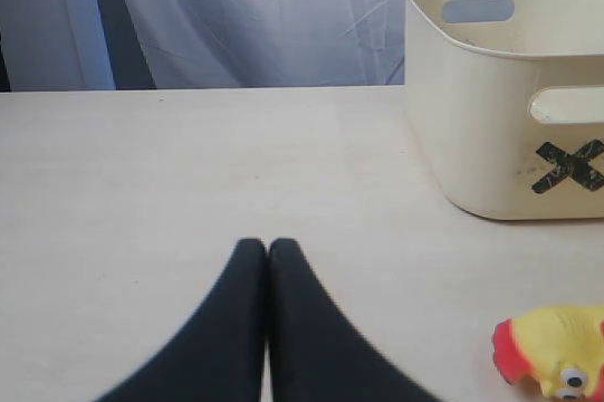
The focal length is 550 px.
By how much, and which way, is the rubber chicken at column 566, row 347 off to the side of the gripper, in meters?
right: 0.16 m

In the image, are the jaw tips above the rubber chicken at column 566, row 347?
yes

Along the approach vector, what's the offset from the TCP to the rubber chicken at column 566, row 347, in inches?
roughly 5 in

